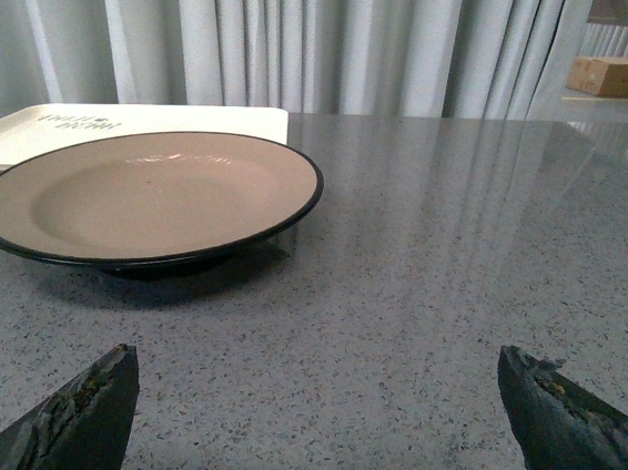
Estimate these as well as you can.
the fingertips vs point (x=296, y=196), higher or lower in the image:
lower
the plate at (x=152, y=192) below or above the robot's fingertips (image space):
above
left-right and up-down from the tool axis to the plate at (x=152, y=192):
10.6 cm to the left and 6.1 cm down
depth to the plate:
35.4 cm
